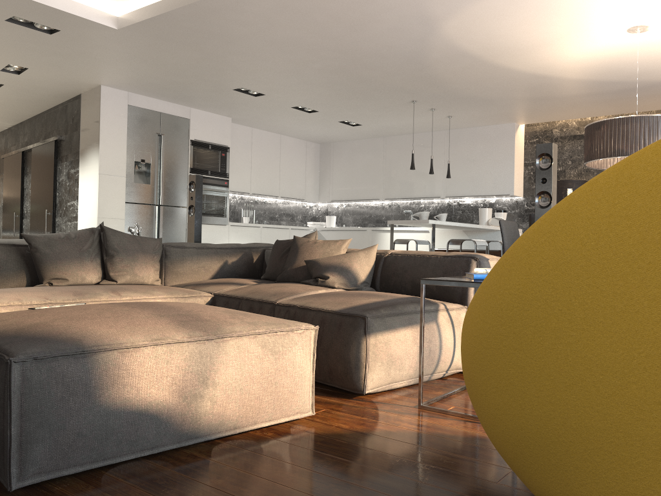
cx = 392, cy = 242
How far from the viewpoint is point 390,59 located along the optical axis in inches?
215

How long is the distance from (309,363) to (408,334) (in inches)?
26.4

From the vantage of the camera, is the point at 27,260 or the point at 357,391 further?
the point at 27,260

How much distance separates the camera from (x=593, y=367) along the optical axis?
0.94 metres

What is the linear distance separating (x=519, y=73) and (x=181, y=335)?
4850 millimetres

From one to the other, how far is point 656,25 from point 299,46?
302cm

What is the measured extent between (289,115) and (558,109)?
143 inches

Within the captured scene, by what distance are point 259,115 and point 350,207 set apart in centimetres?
269

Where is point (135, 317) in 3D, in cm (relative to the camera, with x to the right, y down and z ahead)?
(-90, 26, 199)

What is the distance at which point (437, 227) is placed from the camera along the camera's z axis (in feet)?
23.2

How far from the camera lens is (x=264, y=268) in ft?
14.9

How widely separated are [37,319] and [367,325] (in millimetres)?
1279

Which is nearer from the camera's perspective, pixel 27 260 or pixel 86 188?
pixel 27 260

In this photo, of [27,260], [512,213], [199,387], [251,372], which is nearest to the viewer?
[199,387]

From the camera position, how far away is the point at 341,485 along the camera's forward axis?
165 centimetres

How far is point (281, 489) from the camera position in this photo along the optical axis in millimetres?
1618

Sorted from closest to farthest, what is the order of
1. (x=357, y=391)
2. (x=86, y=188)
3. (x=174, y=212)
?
(x=357, y=391), (x=86, y=188), (x=174, y=212)

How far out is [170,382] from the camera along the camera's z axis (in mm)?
1793

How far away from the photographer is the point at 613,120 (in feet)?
14.2

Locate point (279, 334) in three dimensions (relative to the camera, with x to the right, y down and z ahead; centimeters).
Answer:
(-42, 34, 212)

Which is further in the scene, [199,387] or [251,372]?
[251,372]

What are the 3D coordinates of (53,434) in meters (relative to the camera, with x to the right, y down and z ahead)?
(-0.94, 0.53, 1.56)

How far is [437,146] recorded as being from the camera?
28.7 ft
